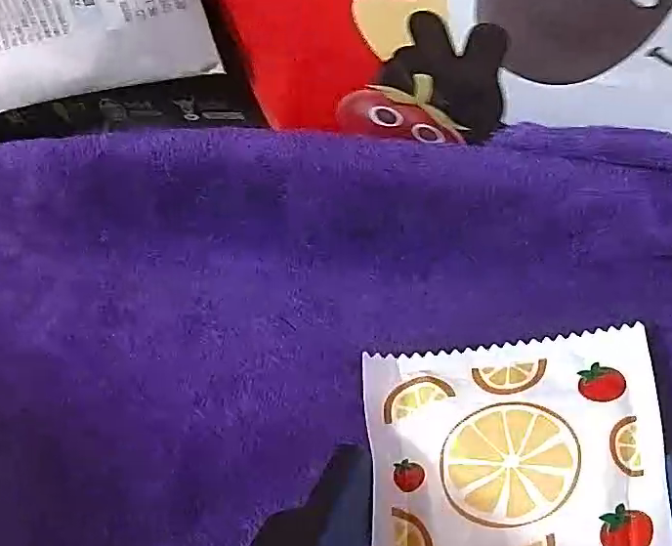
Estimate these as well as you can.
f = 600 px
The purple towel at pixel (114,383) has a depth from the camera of 0.16 m.
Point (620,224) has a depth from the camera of 0.11 m.
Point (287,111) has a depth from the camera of 0.15 m.
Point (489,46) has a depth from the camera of 0.11 m.
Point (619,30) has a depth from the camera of 0.09 m.
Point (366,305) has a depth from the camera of 0.14 m.
